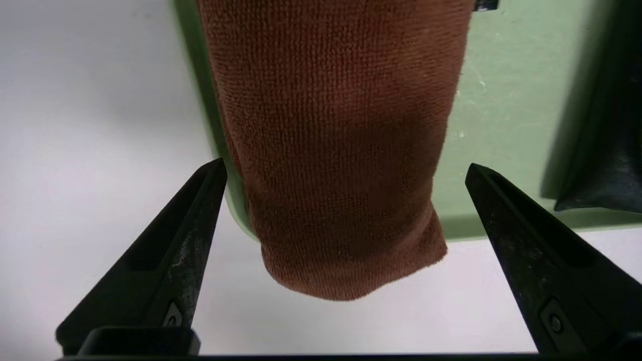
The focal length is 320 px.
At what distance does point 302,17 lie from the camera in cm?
7.4

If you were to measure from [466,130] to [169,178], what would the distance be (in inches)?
5.77

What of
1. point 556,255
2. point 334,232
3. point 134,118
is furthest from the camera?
point 134,118

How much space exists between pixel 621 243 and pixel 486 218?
0.147 meters

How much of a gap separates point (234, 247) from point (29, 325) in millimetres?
169

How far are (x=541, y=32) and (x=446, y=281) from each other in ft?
0.474

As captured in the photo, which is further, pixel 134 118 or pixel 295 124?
pixel 134 118

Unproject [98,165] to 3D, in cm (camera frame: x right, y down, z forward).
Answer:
(-11.1, -0.8, 16.0)

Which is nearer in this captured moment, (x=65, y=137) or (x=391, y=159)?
(x=391, y=159)

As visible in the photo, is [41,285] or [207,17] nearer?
[207,17]

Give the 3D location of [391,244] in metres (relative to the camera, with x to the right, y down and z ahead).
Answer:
(0.025, 0.022, 0.115)

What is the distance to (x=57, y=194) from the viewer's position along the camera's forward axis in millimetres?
168

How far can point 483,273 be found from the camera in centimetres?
20.0

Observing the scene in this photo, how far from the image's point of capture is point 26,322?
0.222 metres

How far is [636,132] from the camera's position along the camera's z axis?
0.122 m

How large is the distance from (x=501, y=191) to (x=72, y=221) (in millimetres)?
210

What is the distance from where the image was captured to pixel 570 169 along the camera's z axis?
0.152 metres

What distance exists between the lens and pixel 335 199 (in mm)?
97

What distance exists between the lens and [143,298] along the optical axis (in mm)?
67

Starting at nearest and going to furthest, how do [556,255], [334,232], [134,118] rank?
[556,255] < [334,232] < [134,118]

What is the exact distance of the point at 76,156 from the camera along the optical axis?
156mm

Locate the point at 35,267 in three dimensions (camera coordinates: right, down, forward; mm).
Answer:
(-174, 52, 195)

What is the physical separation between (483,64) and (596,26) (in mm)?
44
